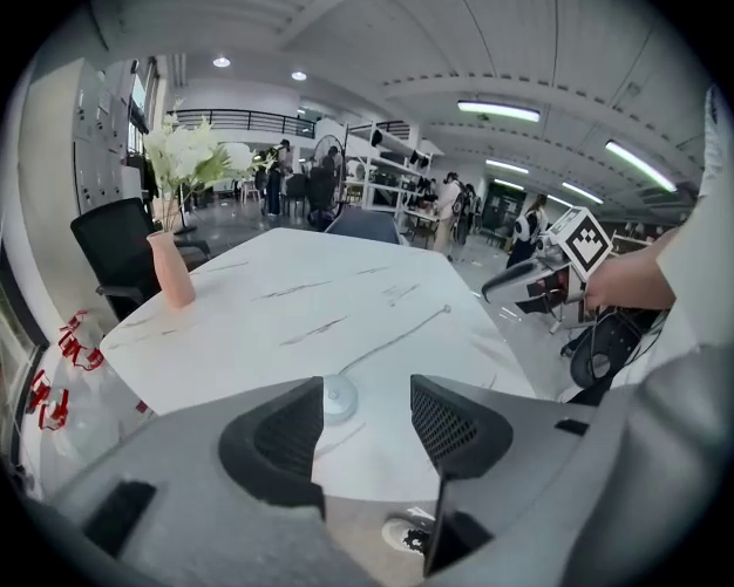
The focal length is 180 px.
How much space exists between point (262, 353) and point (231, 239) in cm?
254.1

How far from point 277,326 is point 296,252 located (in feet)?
1.011

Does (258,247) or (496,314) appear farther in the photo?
(496,314)

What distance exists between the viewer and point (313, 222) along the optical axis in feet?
7.842

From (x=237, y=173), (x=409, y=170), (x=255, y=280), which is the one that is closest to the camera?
(x=237, y=173)

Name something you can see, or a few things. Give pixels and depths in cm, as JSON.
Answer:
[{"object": "case", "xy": [339, 398], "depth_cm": 17.5}]

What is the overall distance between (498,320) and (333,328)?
7.072 ft

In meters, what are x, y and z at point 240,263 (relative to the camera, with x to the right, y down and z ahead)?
(-0.327, -0.078, 0.399)

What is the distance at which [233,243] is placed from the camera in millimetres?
1880

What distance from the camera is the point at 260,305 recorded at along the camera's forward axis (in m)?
0.281

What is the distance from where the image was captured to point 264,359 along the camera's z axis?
0.652 ft

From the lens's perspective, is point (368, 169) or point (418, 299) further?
point (368, 169)

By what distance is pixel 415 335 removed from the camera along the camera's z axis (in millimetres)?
275

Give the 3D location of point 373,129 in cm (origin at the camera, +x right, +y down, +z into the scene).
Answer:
(9.8, -235.2, 198.6)

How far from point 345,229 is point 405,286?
66.5 cm

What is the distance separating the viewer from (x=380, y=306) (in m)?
0.331

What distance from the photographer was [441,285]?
0.440 metres

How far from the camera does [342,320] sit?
0.929ft
